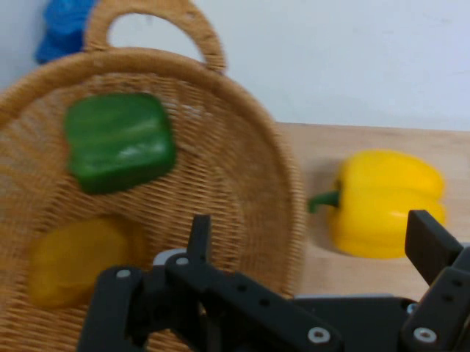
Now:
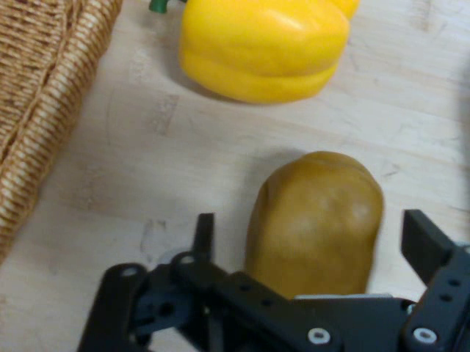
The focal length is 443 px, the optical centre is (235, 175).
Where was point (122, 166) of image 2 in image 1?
hidden
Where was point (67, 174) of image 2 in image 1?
hidden
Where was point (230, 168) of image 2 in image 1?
hidden
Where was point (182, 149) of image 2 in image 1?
hidden
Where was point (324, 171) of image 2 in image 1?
hidden
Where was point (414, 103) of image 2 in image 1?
out of view
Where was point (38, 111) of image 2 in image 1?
hidden
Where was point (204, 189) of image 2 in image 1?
hidden
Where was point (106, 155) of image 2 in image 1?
hidden
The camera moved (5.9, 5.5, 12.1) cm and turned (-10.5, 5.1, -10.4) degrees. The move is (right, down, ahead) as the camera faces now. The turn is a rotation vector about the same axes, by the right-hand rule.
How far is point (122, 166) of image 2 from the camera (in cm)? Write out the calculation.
Same point in image 1: hidden, so can't triangulate
Estimated depth: about 22.9 cm
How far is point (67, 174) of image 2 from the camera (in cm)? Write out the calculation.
Same point in image 1: hidden, so can't triangulate
Estimated depth: about 22.7 cm
